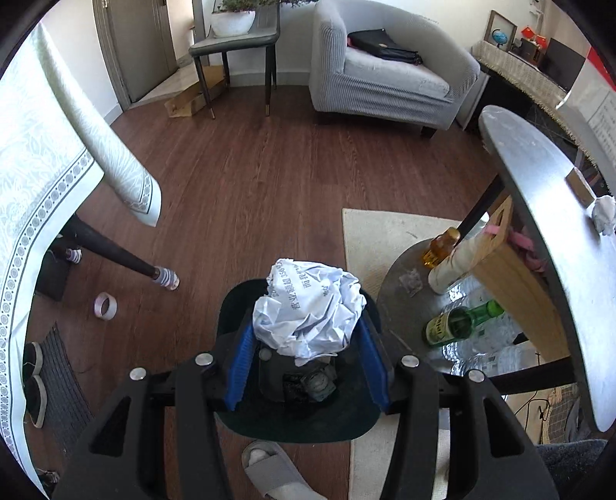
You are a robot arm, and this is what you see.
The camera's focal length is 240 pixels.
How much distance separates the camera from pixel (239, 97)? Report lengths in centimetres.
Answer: around 112.9 centimetres
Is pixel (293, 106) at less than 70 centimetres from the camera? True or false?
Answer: false
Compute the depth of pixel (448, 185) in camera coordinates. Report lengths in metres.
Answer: around 0.842 metres
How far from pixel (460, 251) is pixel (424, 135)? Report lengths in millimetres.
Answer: around 945 millimetres
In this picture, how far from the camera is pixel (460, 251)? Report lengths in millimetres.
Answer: around 369 millimetres
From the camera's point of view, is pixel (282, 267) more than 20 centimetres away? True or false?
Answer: false
